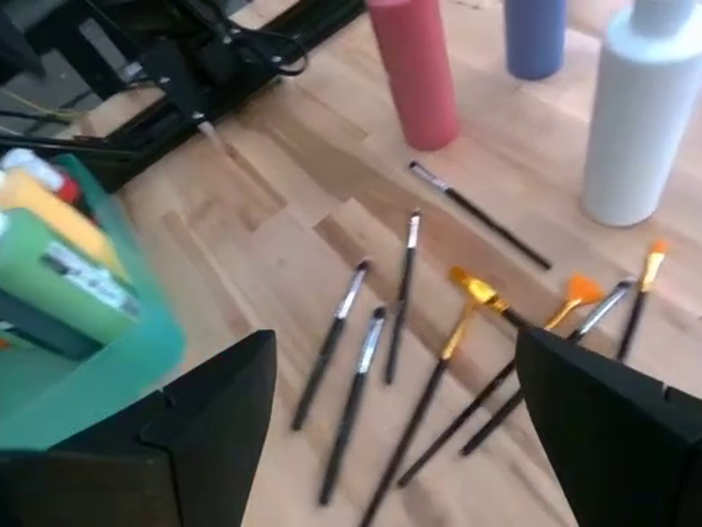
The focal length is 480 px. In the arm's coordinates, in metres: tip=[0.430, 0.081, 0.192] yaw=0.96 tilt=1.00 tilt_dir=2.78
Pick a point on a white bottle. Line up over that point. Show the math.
White bottle: at (664, 31)
Going straight down, the gripper lands at: (507, 483)
Error right in the image: about 0.114 m
Error up in the image: about 0.164 m
Image right, in the arm's axes = (cos(yaw), sin(yaw)) = (cos(0.96), sin(0.96)) = (0.574, 0.819)
Image up, in the arm's axes = (-sin(yaw), cos(yaw)) = (-0.819, 0.574)
Move = error right * image right + error up * image up = 0.114 * (0.574, 0.819) + 0.164 * (-0.819, 0.574) = (-0.069, 0.188) m
New position = tip + move = (0.430, 0.081) + (-0.069, 0.188) = (0.361, 0.269) m
Length of the move = sqrt((-0.069)^2 + 0.188^2) = 0.200 m
Lined up before moving (within 0.02 m)? 0.200 >= 0.02, so no
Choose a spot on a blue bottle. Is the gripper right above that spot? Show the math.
Blue bottle: at (531, 28)
Going straight down, the gripper lands at: (507, 483)
Error right in the image: about 0.079 m
Error up in the image: about 0.329 m
Image right, in the arm's axes = (cos(yaw), sin(yaw)) = (cos(0.96), sin(0.96)) = (0.574, 0.819)
Image up, in the arm's axes = (-sin(yaw), cos(yaw)) = (-0.819, 0.574)
Move = error right * image right + error up * image up = 0.079 * (0.574, 0.819) + 0.329 * (-0.819, 0.574) = (-0.224, 0.254) m
New position = tip + move = (0.430, 0.081) + (-0.224, 0.254) = (0.206, 0.335) m
Length of the move = sqrt((-0.224)^2 + 0.254^2) = 0.339 m
Lined up (within 0.02 m)? 0.339 >= 0.02, so no
